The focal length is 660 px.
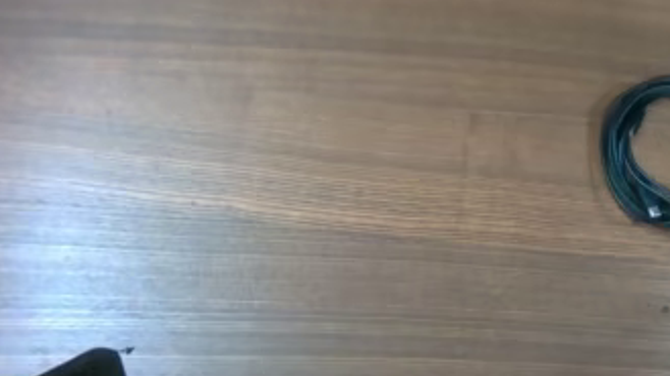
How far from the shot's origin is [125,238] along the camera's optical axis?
0.476 meters

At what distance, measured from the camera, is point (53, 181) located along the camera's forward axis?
19.27 inches

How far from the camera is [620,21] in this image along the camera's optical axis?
522mm

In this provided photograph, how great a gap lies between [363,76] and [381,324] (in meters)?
0.187

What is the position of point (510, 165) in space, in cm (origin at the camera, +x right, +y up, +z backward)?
(13.3, 1.7, -48.6)

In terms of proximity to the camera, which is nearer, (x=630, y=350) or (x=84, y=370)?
(x=84, y=370)

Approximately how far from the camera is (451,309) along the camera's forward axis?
1.497 ft

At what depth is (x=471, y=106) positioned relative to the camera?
1.643 feet

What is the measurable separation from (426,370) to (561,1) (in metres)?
0.319

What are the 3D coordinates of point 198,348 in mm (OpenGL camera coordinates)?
(-85, -104, -455)

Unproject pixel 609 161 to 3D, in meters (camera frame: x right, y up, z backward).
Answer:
(0.211, 0.020, -0.481)

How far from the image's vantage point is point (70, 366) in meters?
0.091

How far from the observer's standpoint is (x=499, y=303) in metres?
0.457

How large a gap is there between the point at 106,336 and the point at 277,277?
0.112 m

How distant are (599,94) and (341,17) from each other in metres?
0.216

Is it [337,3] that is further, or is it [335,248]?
[337,3]

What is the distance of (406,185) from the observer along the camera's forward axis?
483 mm

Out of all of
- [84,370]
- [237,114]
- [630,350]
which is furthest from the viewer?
[237,114]

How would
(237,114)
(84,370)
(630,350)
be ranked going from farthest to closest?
(237,114) → (630,350) → (84,370)

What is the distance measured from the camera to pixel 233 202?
482mm

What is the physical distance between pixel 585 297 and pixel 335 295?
0.584 feet

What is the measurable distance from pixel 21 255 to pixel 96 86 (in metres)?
0.127

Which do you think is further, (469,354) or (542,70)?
(542,70)
